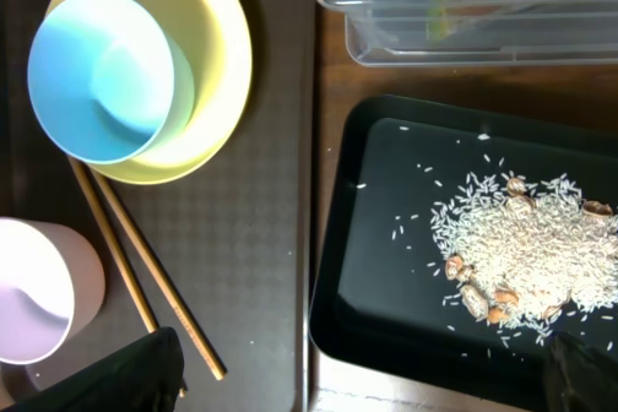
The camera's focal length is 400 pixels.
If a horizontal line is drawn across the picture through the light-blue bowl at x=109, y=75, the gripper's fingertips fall below it.
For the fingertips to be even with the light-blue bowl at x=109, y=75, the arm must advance 27.3 cm.
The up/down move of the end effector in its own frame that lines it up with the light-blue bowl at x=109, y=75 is 4.4 cm up.
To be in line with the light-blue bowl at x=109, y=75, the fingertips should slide 20.8 cm to the left.
